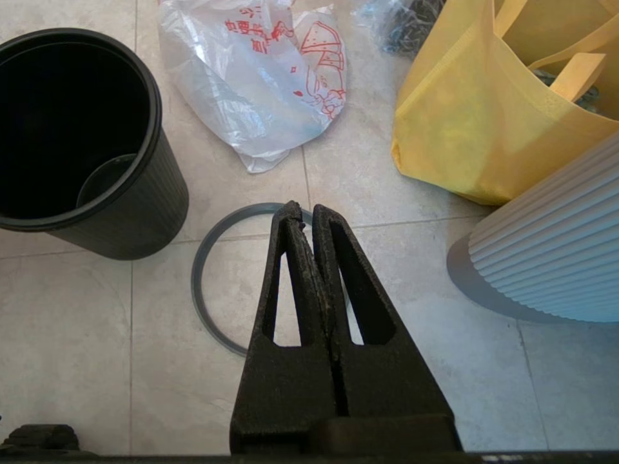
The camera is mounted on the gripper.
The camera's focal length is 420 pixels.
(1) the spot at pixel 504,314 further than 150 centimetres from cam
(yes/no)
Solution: No
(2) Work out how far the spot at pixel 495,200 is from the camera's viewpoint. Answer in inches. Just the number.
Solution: 24.1
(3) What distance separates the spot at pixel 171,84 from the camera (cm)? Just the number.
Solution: 71.1
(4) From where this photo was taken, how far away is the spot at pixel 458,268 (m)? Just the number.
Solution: 0.623
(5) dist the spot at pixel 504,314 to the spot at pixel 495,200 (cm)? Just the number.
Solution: 18.6
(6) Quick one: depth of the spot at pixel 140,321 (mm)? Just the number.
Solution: 614
